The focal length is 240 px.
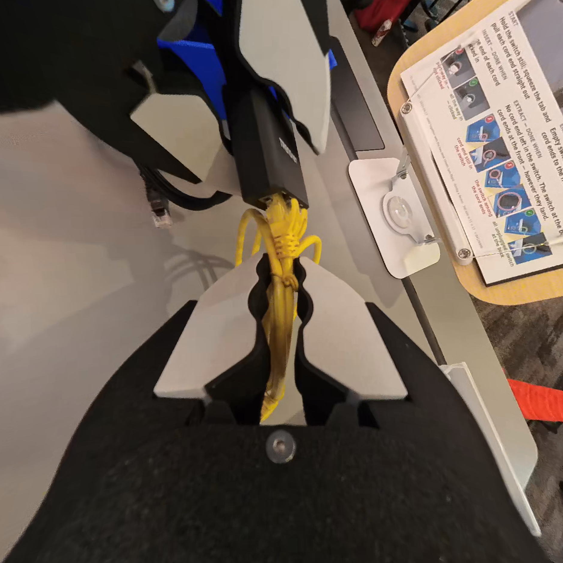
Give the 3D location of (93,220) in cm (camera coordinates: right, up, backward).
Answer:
(-18.8, 6.2, -24.4)

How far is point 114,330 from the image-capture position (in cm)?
23.3

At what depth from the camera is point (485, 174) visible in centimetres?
27.8

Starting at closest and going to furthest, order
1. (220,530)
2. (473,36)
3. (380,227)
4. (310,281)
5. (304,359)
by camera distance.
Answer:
(220,530) < (304,359) < (310,281) < (473,36) < (380,227)

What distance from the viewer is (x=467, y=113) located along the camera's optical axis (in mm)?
278

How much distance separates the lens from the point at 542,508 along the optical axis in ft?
5.10

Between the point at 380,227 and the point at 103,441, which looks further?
the point at 380,227

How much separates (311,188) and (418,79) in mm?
181

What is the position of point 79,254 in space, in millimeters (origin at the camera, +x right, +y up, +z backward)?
(-192, 26, -233)

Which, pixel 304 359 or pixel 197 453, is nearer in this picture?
pixel 197 453

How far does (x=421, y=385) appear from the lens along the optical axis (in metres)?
0.07

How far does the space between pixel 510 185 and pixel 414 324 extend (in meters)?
0.24

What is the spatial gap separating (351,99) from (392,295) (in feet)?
1.29

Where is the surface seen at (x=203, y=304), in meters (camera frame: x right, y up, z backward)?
(-0.030, -0.008, -0.092)

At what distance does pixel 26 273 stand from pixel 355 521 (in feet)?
0.97

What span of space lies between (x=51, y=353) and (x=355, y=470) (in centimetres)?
26.9

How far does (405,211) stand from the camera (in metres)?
0.46

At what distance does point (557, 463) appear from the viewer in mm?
1726

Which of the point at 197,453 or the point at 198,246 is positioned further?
the point at 198,246

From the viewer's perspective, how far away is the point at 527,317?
1.99 meters

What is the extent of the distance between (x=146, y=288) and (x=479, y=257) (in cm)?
37.7

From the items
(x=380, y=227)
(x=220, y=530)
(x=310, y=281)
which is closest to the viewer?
(x=220, y=530)

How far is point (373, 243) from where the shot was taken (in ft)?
1.36
